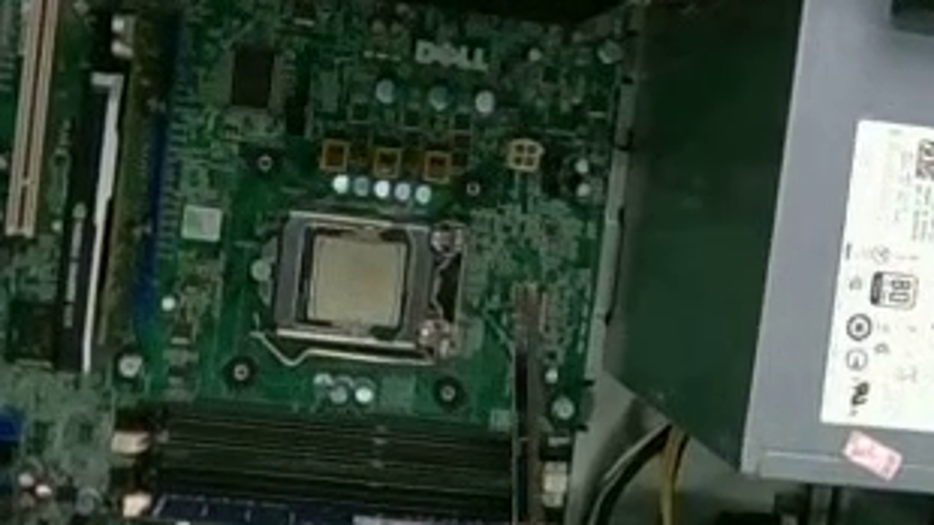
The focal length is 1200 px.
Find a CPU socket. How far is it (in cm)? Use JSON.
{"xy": [363, 288], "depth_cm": 42.6}
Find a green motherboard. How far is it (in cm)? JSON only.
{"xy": [209, 176], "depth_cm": 42.2}
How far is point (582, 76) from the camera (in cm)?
43.5
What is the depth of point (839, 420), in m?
0.31
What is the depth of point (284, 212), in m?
0.42
